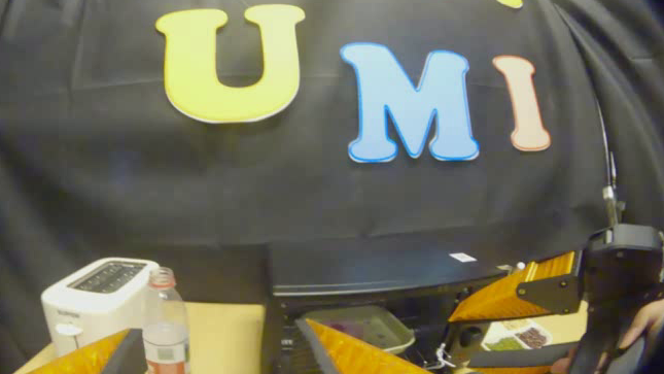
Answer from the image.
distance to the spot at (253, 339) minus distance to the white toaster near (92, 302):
22.7 cm
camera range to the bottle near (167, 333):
31.9 cm
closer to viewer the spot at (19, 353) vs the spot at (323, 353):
The spot at (323, 353)
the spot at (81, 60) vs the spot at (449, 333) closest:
The spot at (449, 333)
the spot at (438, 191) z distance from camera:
76.6 cm
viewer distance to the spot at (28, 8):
50.8 cm
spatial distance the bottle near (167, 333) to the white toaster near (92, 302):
10.9 cm
